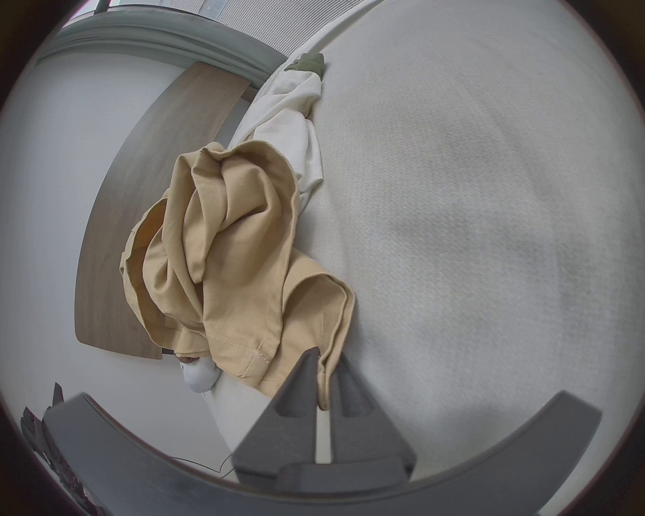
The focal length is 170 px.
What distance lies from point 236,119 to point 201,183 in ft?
3.386

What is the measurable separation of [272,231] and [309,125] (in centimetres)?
11.2

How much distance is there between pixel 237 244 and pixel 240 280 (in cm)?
2.2

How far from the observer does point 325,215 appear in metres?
0.105

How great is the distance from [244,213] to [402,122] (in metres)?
0.105

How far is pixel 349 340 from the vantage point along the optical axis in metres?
0.078

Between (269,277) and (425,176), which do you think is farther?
(269,277)

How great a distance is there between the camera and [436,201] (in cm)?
6.0

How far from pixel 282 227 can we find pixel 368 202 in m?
0.051

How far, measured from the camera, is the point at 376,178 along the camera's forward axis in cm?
8.3

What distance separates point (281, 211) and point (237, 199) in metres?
0.027

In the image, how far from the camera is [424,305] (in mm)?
59

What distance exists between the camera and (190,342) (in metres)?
0.118

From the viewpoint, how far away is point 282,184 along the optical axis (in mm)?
100

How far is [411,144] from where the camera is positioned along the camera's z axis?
71mm

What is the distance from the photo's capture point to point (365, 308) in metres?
0.075

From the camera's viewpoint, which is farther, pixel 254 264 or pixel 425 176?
pixel 254 264

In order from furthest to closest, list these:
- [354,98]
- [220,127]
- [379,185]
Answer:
[220,127]
[354,98]
[379,185]

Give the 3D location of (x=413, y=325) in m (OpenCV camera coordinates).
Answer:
(0.035, 0.025, 0.059)

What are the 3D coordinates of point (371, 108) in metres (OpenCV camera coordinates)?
(0.034, -0.102, 0.093)

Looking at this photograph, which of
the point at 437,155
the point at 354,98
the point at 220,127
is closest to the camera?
the point at 437,155

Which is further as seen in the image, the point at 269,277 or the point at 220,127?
the point at 220,127

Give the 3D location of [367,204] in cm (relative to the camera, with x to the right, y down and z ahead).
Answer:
(2.3, -2.8, 8.5)
